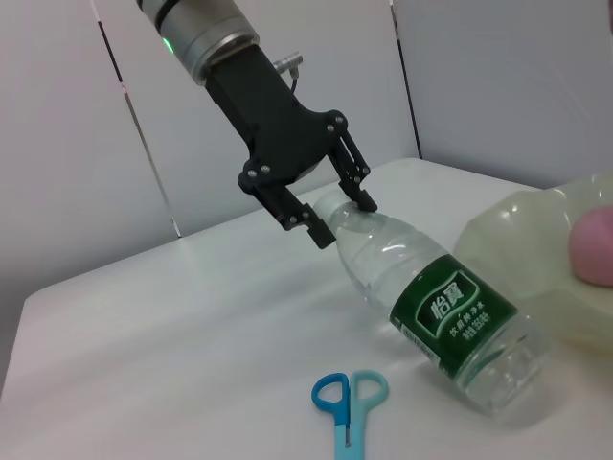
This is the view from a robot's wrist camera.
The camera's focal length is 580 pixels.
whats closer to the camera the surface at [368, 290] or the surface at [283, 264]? The surface at [368, 290]
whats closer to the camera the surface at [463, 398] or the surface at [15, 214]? The surface at [463, 398]
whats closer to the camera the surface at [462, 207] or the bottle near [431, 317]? The bottle near [431, 317]
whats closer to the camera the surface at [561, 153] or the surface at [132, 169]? The surface at [561, 153]
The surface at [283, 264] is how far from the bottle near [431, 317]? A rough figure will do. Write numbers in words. Three hundred twenty-seven millimetres
